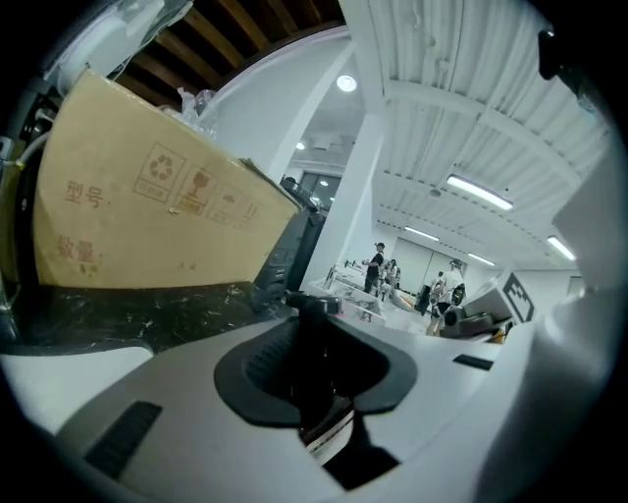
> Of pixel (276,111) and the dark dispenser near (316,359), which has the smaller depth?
The dark dispenser near (316,359).
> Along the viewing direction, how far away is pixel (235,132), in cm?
~73.1 centimeters.
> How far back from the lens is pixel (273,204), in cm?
~34.1 centimeters.
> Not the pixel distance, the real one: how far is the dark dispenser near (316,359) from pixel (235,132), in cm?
~113.3 centimeters.
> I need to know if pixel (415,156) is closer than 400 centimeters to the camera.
Yes.
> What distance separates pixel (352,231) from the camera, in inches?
~53.2 inches.
